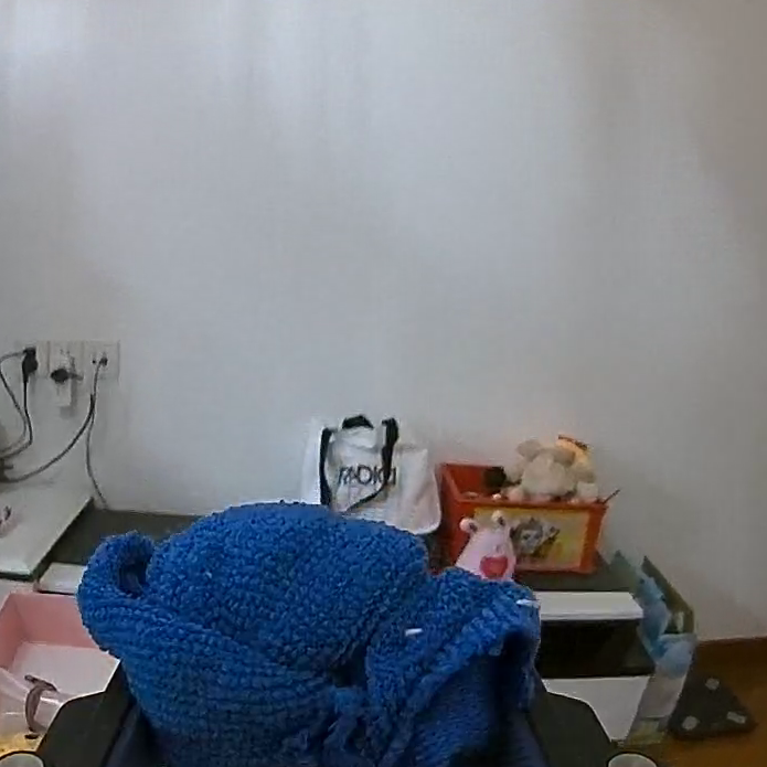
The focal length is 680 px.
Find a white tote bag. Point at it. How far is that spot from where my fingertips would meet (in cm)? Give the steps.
Where the fingertips would meet: at (326, 655), depth ≈ 12.9 cm
White tote bag: at (362, 470), depth ≈ 140.5 cm
Ahead = object depth − fingertip depth = 140.5 − 12.9 = 127.6 cm
Right of the fingertips ≈ 8.6 cm
Down from the fingertips ≈ -3.1 cm
Total distance = √(ahead² + right² + down²) = √(127.6² + 8.6² + (-3.1)²) = 127.9 cm
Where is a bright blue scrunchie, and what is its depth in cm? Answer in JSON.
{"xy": [307, 674], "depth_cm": 9.1}
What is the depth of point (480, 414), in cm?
149.8
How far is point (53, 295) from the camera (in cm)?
140.8
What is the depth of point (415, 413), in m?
1.495
